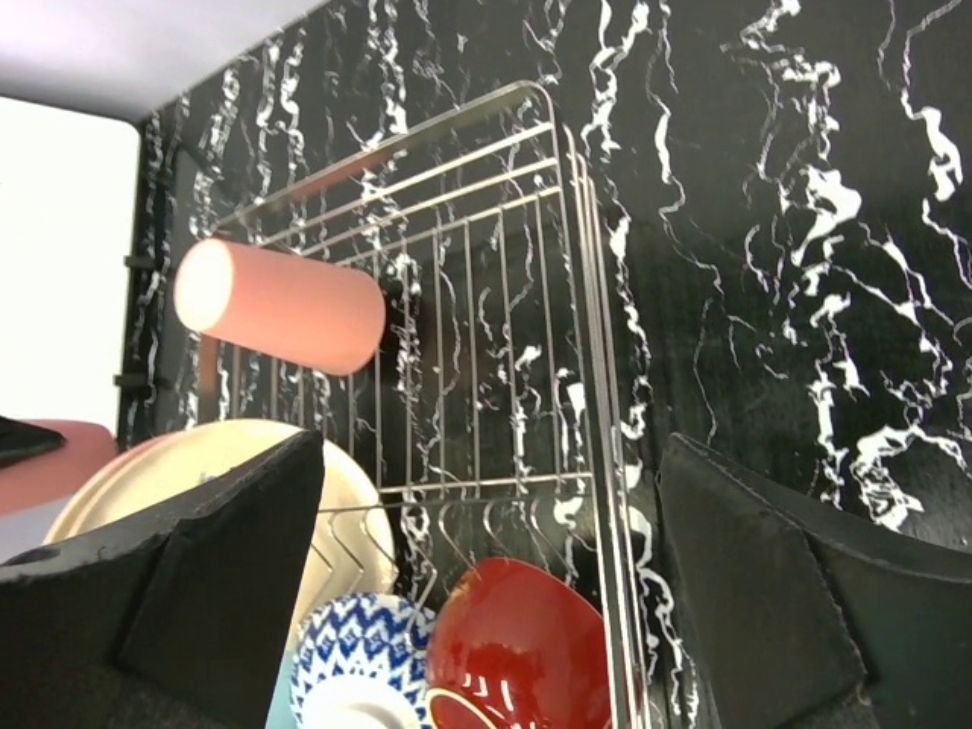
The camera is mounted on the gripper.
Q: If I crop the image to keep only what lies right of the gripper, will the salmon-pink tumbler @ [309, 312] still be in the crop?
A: No
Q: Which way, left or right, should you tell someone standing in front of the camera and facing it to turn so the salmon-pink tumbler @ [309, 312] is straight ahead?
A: Right
